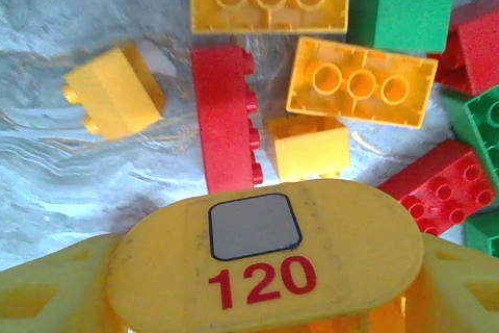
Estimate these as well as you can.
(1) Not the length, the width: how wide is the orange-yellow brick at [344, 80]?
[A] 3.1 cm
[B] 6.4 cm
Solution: A
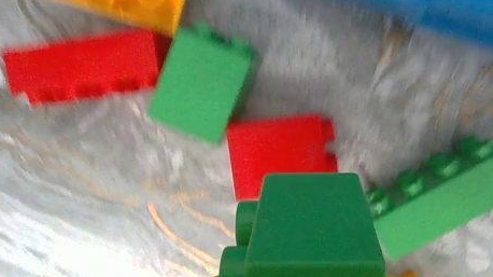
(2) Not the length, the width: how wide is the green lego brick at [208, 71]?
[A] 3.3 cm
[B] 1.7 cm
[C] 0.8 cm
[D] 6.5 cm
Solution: A
